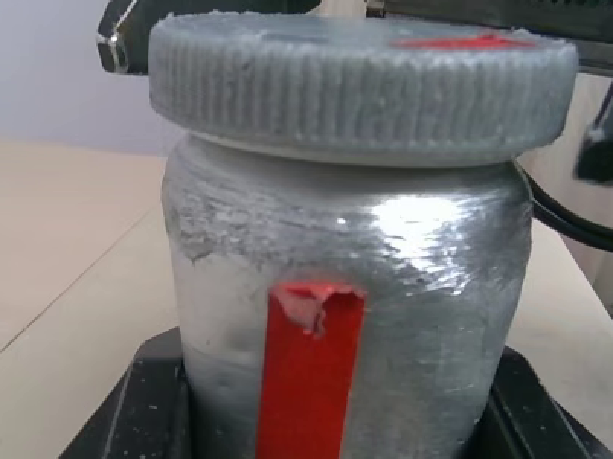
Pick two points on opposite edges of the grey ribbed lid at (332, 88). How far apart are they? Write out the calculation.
True size ≈ 4.2 cm
Edge pixels: (151, 80), (568, 100)
Apparent size = √((568 - 151)² + (100 - 80)²) = 417 px
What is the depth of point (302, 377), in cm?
6.1
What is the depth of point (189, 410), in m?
0.075
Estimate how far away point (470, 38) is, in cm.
6.1
